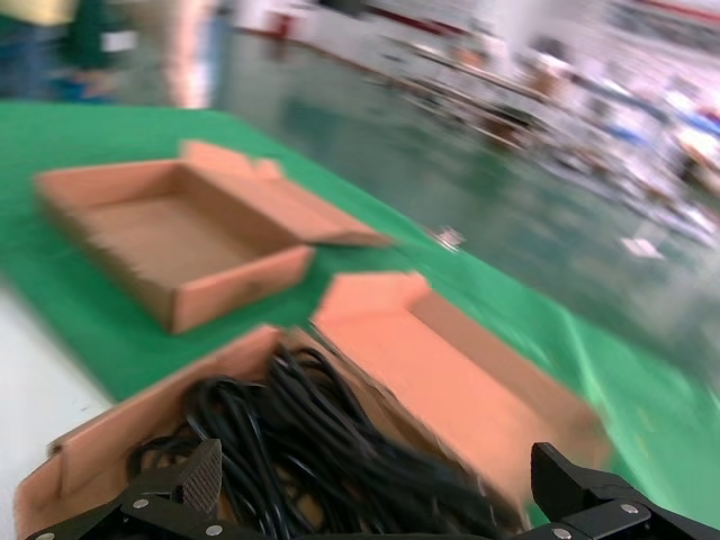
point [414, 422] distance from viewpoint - 34.0 centimetres
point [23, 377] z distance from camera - 32.8 centimetres
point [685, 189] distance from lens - 244.8 centimetres
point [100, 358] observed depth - 35.2 centimetres
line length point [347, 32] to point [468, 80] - 171.0 centimetres
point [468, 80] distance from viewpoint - 435.7 centimetres
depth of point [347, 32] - 512.1 centimetres
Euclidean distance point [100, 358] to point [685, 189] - 296.4 centimetres
